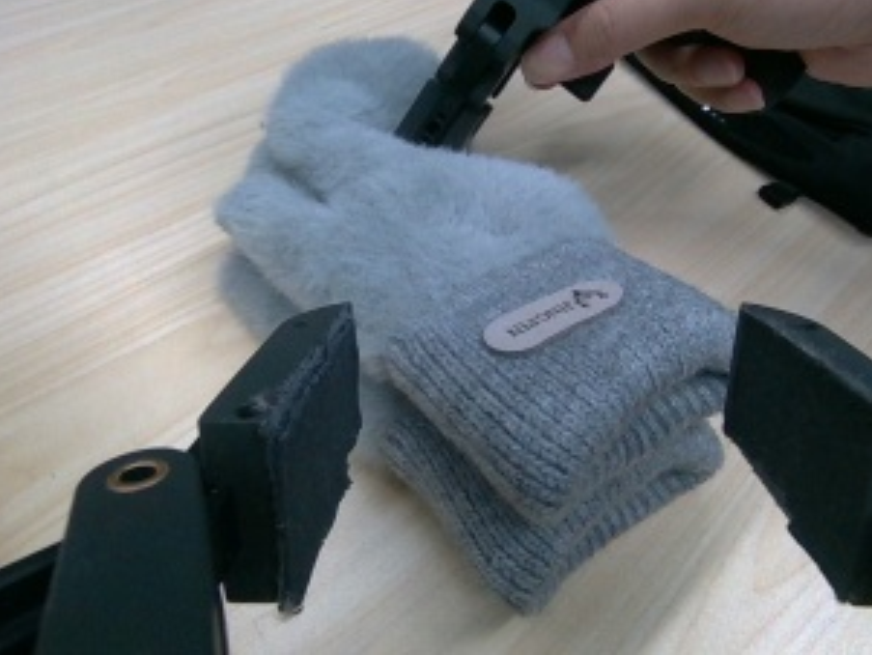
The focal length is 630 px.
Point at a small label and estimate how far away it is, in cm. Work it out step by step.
Position in the image: (528, 326)
Endpoints: (490, 344), (619, 286)
Size in pixels = √((619 − 490)² + (344 − 286)²) = 141 px
Physical size ≈ 3.8 cm
Distance from the camera = focal length × physical size ÷ size in pixels = 630 × 3.8 ÷ 141 = 17.0 cm
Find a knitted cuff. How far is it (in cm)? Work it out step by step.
Position in the image: (554, 357)
Endpoints: (452, 442), (682, 284)
Size in pixels = √((682 − 452)² + (442 − 284)²) = 279 px
Physical size ≈ 7.1 cm
Distance from the camera = focal length × physical size ÷ size in pixels = 630 × 7.1 ÷ 279 = 16.0 cm
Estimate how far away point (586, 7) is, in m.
0.214
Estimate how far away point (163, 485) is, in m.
0.064
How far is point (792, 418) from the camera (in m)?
0.086
